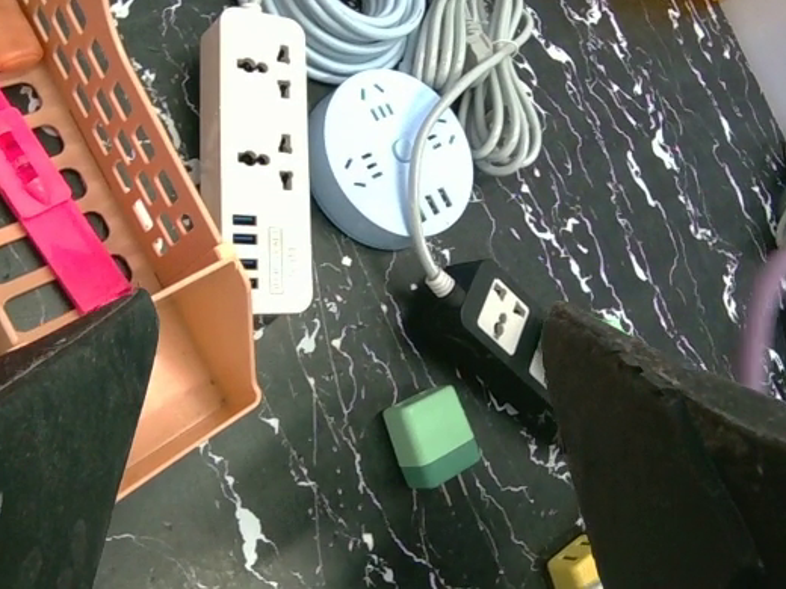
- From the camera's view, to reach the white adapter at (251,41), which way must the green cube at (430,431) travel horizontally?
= left
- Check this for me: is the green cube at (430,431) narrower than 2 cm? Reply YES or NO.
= NO
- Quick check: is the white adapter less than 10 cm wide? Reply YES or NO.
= YES
